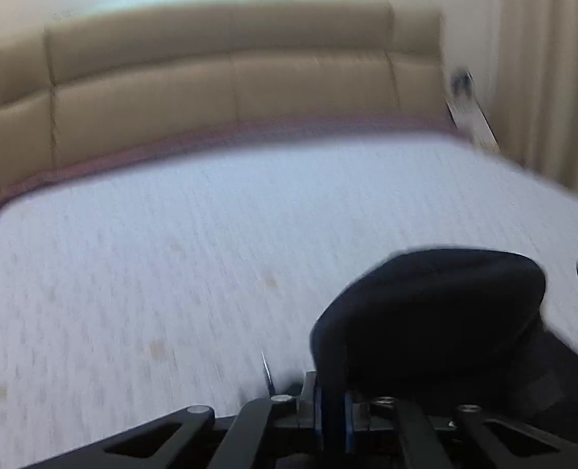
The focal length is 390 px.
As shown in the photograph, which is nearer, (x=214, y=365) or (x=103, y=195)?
(x=214, y=365)

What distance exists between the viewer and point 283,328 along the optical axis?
0.457 metres

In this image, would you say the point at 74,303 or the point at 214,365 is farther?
the point at 74,303

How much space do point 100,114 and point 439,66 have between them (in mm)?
1399

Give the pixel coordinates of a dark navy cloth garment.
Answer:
(437, 315)

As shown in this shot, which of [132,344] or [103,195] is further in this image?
[103,195]

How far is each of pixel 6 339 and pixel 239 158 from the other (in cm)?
89.6

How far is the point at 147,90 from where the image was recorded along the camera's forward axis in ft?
3.936

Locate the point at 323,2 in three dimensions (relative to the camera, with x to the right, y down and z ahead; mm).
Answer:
(104, -915, 1310)

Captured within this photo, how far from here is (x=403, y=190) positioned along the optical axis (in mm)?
898

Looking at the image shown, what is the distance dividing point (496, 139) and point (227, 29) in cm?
152.5

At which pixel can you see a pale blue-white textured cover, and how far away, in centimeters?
(153, 258), 64.0 centimeters

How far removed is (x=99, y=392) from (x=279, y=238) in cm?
40.8

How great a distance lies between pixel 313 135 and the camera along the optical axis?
1374 millimetres

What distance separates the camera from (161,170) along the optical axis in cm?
115.1

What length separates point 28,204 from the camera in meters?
1.034

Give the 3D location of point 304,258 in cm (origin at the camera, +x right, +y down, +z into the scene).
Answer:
(2.4, 3.8, 61.2)

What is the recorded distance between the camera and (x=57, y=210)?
93.1cm

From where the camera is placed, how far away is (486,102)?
188.3 centimetres
